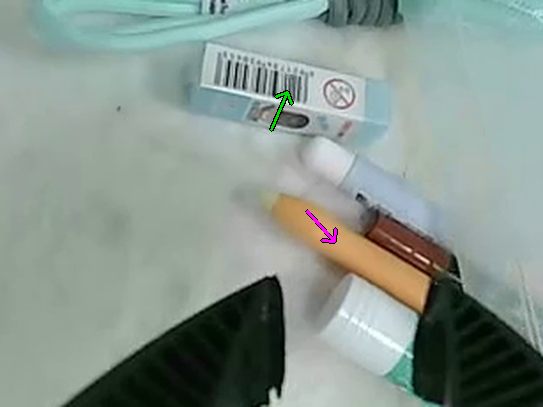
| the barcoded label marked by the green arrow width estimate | 20 millimetres |
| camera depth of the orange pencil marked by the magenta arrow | 218 millimetres |
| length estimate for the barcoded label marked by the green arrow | 57 millimetres |
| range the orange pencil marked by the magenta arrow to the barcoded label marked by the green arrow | 44 millimetres |
